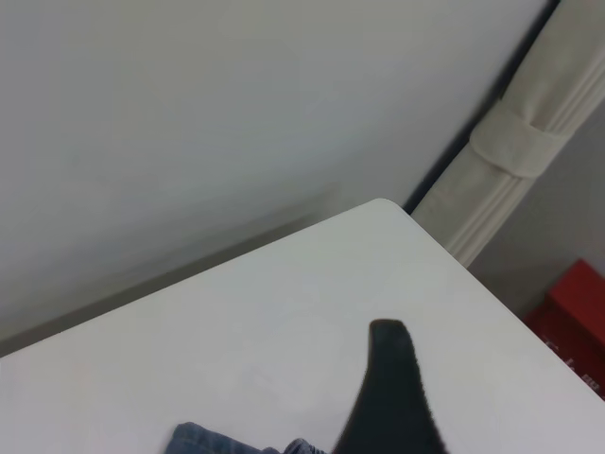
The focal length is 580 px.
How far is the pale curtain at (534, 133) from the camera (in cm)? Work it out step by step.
Physical size ≈ 16.6 cm
Edge pixels: (494, 105), (559, 151)
Apparent size = √((559 - 494)² + (151 - 105)²) = 80 px
Depth = focal length · physical size / apparent size = 580 · 16.6 / 80 = 120.3 cm
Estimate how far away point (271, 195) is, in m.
0.80
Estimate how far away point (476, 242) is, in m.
1.41
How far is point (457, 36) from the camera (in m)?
0.85
